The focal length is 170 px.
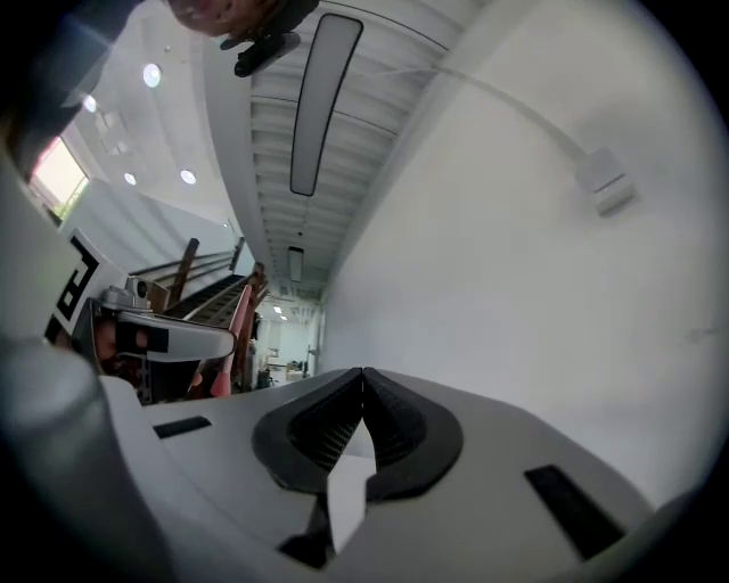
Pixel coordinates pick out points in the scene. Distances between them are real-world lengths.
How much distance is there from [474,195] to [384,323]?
0.65 meters

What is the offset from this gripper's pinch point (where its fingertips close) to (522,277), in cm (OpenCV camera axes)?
(31.7, -7.1, 16.2)

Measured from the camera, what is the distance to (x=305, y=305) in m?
4.10

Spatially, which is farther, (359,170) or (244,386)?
(244,386)

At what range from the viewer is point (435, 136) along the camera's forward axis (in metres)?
0.57

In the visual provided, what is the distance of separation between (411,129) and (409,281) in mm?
925

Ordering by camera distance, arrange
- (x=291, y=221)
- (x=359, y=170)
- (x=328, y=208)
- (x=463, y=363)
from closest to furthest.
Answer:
1. (x=463, y=363)
2. (x=359, y=170)
3. (x=328, y=208)
4. (x=291, y=221)

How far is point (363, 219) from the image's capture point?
1.51 metres

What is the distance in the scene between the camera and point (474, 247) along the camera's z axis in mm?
392

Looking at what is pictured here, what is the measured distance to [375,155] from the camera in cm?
122.7

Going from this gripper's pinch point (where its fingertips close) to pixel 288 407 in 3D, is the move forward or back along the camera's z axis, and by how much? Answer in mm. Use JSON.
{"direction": "back", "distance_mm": 52}

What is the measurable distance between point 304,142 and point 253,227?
1.43 m

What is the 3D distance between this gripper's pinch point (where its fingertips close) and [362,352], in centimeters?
101.0

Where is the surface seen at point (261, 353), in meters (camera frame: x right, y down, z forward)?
(-2.393, 1.568, 3.510)

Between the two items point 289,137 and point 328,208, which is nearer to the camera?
point 289,137

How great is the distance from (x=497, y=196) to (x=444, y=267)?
242mm

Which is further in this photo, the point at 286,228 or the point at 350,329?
the point at 286,228

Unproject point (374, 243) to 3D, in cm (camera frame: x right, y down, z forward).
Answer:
(6.5, -29.2, 114.5)

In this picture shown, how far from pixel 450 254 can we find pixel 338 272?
6.429 ft

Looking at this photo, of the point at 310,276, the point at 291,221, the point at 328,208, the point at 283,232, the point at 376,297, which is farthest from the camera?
the point at 310,276

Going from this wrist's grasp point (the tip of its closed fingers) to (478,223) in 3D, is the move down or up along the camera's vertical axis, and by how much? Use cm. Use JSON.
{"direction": "up", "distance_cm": 21.3}

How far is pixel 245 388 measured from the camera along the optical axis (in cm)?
211.1

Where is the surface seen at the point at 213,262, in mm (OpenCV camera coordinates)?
(-3732, -587, 3444)

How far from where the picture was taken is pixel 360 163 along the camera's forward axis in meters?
1.30

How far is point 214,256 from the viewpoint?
3446 mm

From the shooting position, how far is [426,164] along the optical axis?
633 millimetres

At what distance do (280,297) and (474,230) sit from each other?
4.34m
